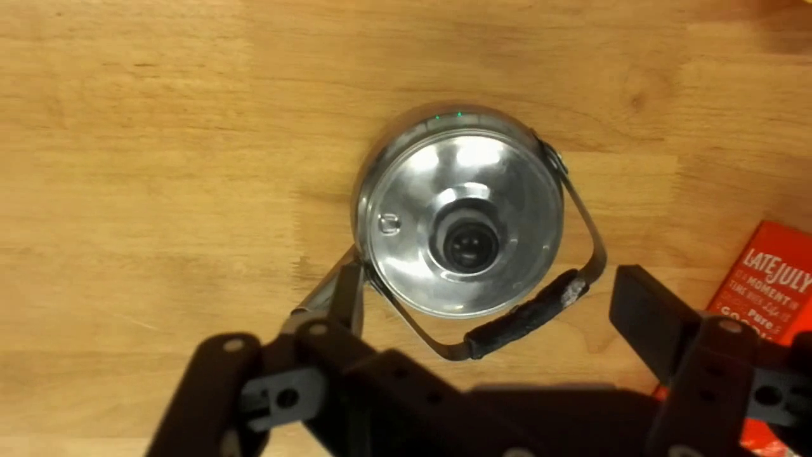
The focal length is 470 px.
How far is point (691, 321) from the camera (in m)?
0.125
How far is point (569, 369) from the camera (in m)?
0.353
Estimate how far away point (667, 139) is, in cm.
29.4
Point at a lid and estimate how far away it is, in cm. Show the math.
Position in the image: (458, 218)
Opposite edges: (411, 127), (508, 305)
Apparent span = sqrt((508 - 411)^2 + (305 - 127)^2) = 203 px
Real span: about 10.1 cm
Distance from the camera = focal length * real span / apparent span = 470 * 10.1 / 203 = 23.4 cm
